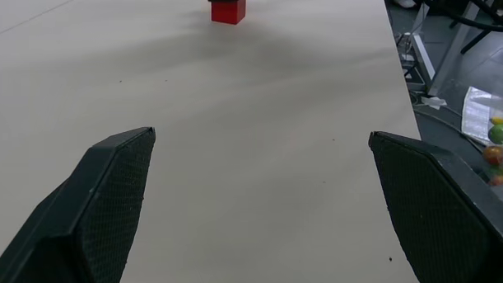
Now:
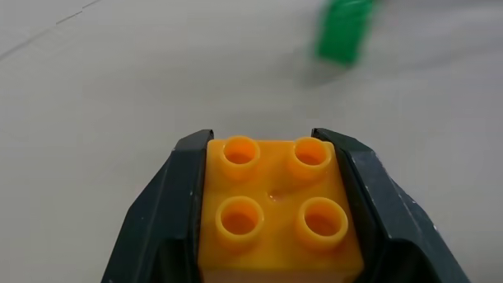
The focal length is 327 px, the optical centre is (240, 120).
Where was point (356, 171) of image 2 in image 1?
on the gripper
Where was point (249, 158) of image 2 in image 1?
moved
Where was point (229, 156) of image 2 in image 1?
moved
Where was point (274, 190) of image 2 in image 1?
moved
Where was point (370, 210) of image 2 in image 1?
on the gripper
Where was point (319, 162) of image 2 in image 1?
moved
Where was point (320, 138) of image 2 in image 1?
on the gripper
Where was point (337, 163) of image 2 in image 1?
on the gripper
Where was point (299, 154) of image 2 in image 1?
moved
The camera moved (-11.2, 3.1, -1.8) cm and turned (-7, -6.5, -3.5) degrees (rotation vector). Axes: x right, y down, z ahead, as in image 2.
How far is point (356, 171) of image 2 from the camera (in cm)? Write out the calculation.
Same point in image 1: it moves with the camera, so can't triangulate
Depth ≈ 7.1 cm
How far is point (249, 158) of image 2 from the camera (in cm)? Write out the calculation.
Same point in image 1: it moved, so can't triangulate
Depth ≈ 8.0 cm
